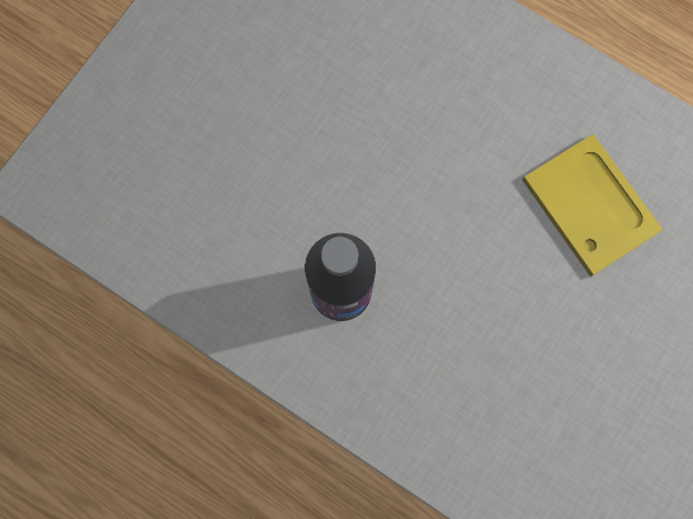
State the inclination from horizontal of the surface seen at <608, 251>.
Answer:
0 degrees
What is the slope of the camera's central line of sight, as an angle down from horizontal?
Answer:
77 degrees
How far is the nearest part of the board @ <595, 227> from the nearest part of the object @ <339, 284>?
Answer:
19 cm
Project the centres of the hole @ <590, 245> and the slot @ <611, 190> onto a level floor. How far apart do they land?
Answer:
6 cm
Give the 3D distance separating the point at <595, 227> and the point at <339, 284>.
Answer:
30 cm
